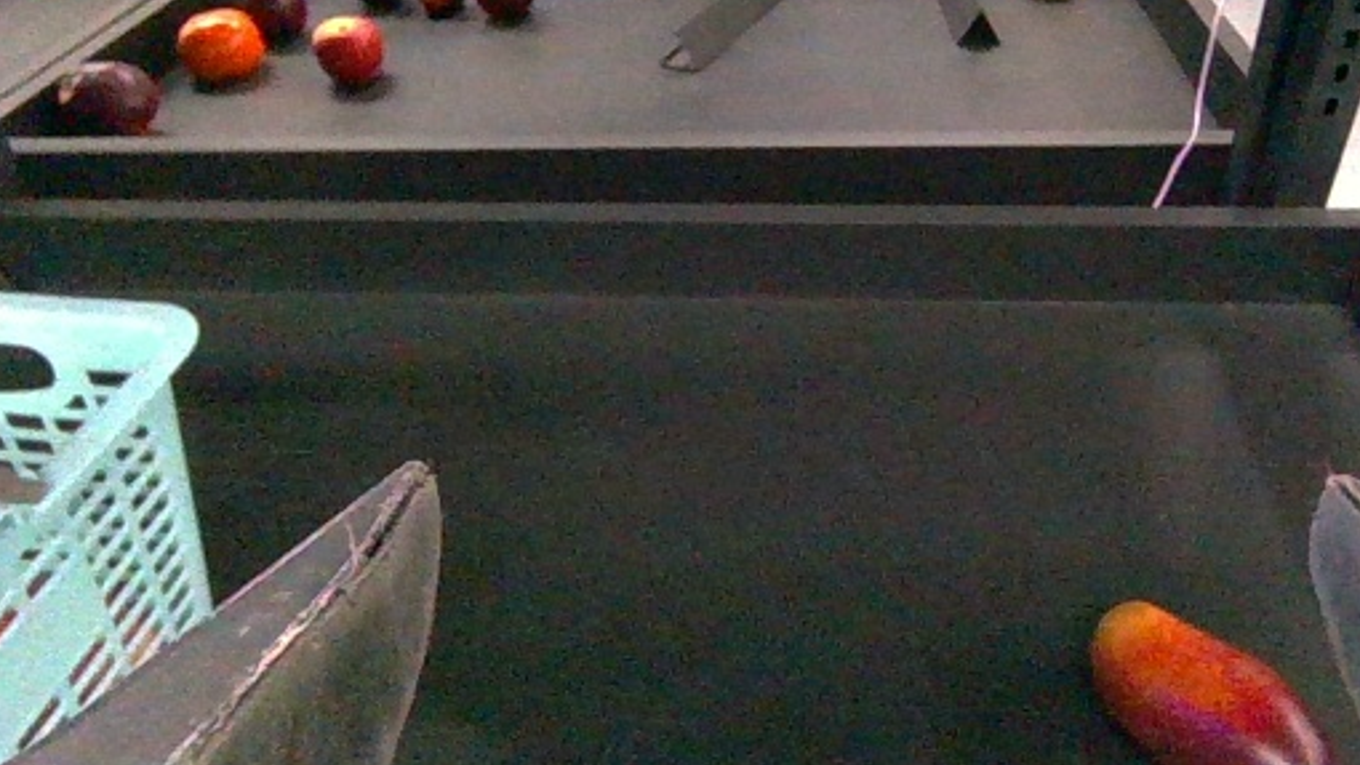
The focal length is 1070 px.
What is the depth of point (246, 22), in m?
1.20
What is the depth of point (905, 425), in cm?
70.6
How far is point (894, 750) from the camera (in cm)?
50.8
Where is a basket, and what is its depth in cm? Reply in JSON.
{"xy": [60, 593], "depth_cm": 42.0}
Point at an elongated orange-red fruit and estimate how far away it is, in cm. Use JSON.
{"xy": [1204, 705], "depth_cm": 47.3}
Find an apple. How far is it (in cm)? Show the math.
Pixel: (350, 38)
Endpoints: (348, 17), (348, 86)
Apparent size = 86 - 17 = 69 px
Physical size: about 7.6 cm
Depth = focal length * physical size / apparent size = 1070 * 7.6 / 69 = 117.9 cm
